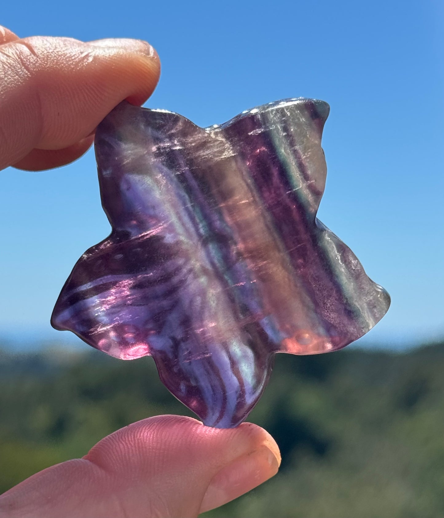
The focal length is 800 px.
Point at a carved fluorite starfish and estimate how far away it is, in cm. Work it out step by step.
Location: (218, 253)
Endpoints: (194, 124), (238, 422)
Apparent span = √((238 − 194)² + (422 − 124)²) = 301 px
Real span ≈ 5.2 cm
Depth = focal length × real span / apparent span = 800 × 5.2 / 301 = 13.8 cm
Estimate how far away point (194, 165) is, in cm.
13.8
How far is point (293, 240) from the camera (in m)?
0.141
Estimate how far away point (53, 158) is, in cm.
15.9
